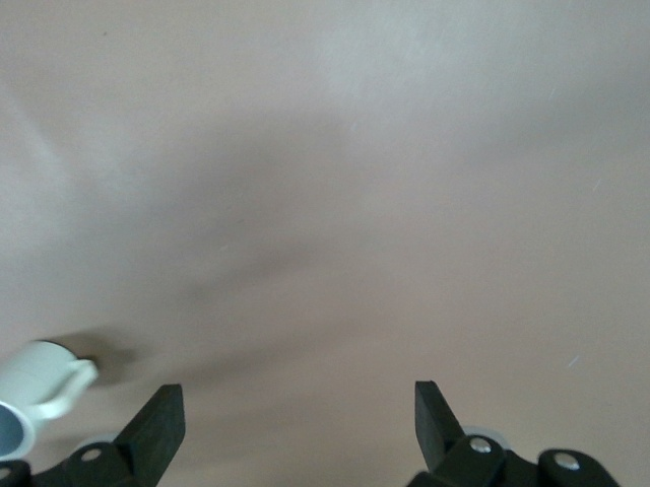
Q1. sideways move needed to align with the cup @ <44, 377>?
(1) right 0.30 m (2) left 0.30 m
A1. 2

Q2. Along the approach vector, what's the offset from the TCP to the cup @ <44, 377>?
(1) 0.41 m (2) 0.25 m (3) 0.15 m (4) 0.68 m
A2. 2

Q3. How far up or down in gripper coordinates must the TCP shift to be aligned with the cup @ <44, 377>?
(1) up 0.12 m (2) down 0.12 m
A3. 2

